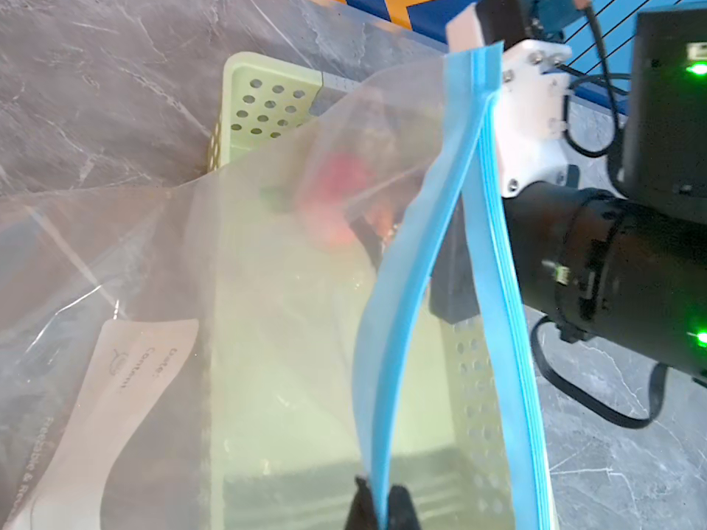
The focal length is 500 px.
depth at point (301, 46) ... 17.2in.
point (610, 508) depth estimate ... 17.7in.
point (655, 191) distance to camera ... 6.3in.
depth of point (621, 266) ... 7.3in.
